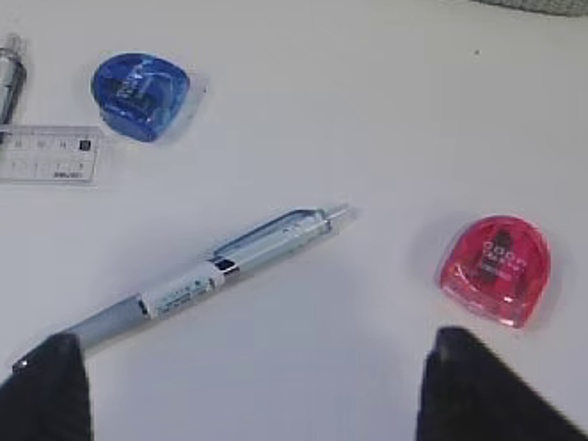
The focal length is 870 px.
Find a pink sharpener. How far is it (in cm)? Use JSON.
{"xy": [498, 272], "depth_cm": 33.7}
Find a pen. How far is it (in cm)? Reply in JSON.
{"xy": [203, 287], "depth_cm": 34.9}
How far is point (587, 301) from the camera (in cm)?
34.4
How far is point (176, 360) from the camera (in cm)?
34.4
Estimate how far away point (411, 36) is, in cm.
41.4
